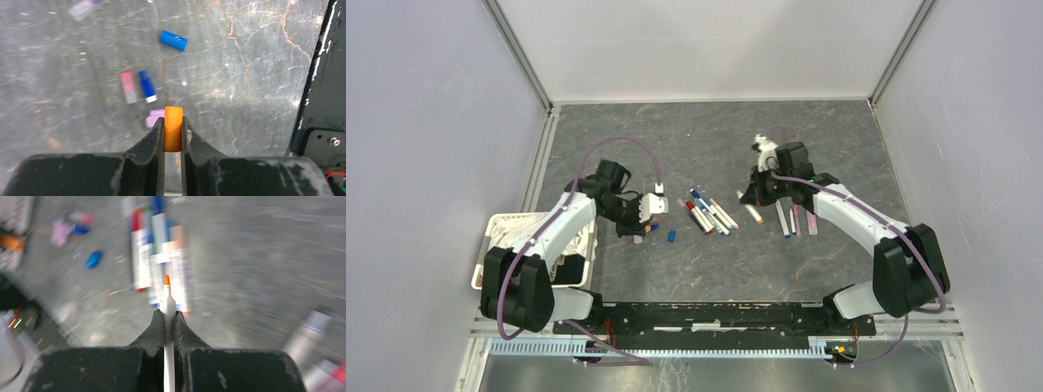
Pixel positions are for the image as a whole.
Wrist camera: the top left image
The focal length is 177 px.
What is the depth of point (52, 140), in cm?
24.4
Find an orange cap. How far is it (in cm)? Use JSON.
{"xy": [173, 130], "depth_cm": 11.9}
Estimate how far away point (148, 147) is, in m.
0.086
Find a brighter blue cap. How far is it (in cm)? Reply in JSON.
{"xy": [173, 40], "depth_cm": 20.3}
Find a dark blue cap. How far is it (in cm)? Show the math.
Pixel: (147, 86)
Edge pixels: (142, 71), (152, 101)
Span in the image = sqrt((152 - 142)**2 + (101 - 71)**2) = 32 px
Real span ~ 4.0 cm
Distance from the camera = focal length * real span / span in the image = 177 * 4.0 / 32 = 22.1 cm
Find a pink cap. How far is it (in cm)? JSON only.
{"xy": [128, 86], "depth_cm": 22.2}
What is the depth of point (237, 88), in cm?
23.1
